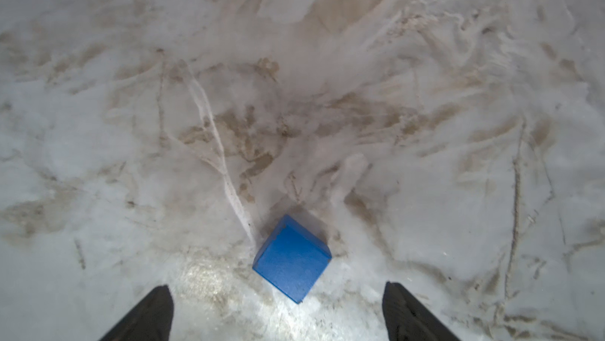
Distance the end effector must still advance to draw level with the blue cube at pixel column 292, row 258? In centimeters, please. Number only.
3.2
